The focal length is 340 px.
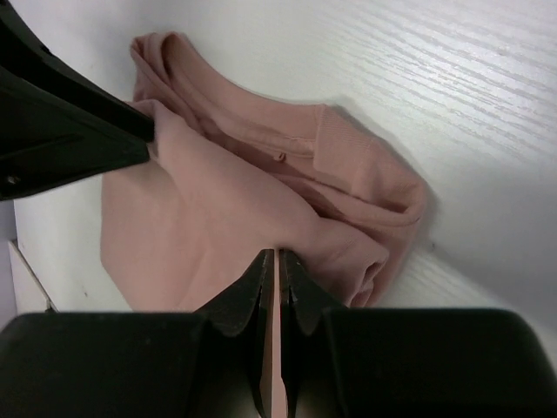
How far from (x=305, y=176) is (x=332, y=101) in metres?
0.041

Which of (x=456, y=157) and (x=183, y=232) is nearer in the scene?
(x=456, y=157)

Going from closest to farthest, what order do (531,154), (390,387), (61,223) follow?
(390,387) < (531,154) < (61,223)

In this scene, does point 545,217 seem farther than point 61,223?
No

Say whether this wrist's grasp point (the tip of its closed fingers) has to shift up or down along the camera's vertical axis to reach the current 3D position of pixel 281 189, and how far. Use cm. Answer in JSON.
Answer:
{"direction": "up", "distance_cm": 3.0}

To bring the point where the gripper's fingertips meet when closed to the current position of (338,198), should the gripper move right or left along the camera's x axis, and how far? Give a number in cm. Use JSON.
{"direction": "right", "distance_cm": 3.1}

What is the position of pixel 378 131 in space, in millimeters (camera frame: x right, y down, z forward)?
(49, -37, 164)

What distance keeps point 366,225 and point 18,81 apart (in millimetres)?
187

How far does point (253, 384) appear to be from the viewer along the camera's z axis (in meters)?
0.060

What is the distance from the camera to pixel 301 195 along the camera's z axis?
0.184 meters

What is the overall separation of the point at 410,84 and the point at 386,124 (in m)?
0.020

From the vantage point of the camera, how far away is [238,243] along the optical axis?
18.6 centimetres

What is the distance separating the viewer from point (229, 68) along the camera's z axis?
0.216 metres

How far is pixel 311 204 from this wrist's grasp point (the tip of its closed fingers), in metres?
0.043

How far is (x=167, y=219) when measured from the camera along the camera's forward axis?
25.1cm

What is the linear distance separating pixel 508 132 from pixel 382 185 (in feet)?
0.173

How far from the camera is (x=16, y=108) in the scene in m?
0.176

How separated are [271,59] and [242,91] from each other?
2.7 centimetres

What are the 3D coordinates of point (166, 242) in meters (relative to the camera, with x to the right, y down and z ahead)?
(-0.082, 0.026, 0.258)

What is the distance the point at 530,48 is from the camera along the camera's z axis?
0.123m

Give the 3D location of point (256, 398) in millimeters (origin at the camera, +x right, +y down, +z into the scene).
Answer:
(-4, 38, 68)

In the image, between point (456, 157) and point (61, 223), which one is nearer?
point (456, 157)

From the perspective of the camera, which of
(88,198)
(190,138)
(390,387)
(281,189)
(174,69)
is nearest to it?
(390,387)

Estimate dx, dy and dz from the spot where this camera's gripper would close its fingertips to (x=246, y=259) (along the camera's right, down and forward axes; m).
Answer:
(-0.016, 0.008, 0.041)

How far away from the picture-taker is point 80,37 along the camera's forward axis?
13.03 inches

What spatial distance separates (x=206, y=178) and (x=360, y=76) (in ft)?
0.309

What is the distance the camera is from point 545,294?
135 millimetres
